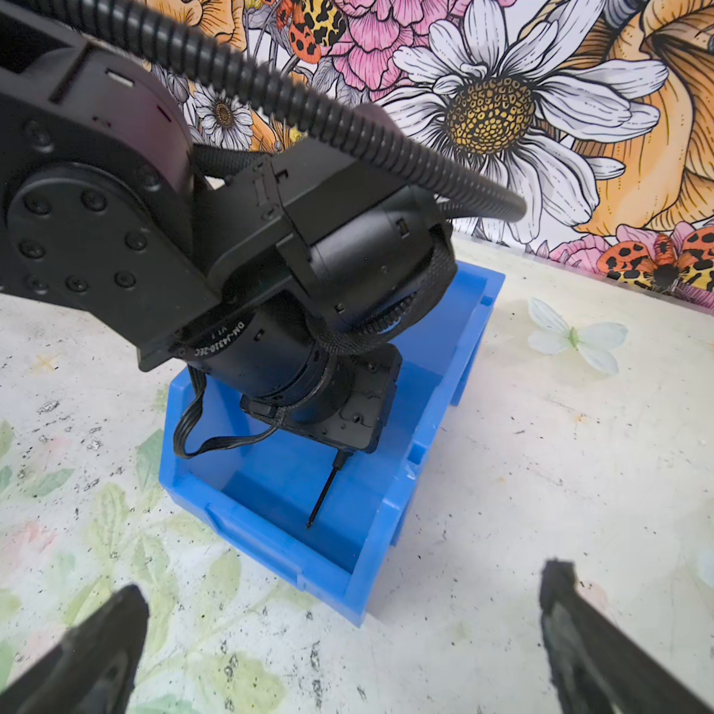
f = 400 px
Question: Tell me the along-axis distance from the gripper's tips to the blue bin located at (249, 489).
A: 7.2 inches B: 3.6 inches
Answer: A

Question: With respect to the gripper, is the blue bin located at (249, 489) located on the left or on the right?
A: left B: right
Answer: A

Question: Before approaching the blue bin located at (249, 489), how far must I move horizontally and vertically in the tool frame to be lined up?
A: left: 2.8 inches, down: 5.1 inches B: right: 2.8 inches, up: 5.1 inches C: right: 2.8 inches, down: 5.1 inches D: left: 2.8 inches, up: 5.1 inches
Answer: A

